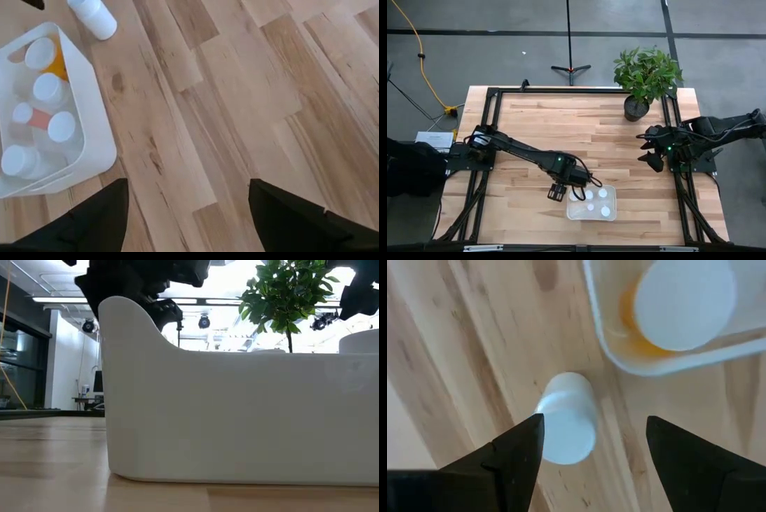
vertical distance from gripper axis to the loose bottle at (93, 18) (gripper frame), in inches?
up: 3.7

Measure the sideways offset of the loose bottle at (93, 18) from the jaws. (Unit: inches)
left: 4.4

How far does the TCP still need to travel forward to reach the level of the loose bottle at (93, 18), in inches? Just the number.
11.4

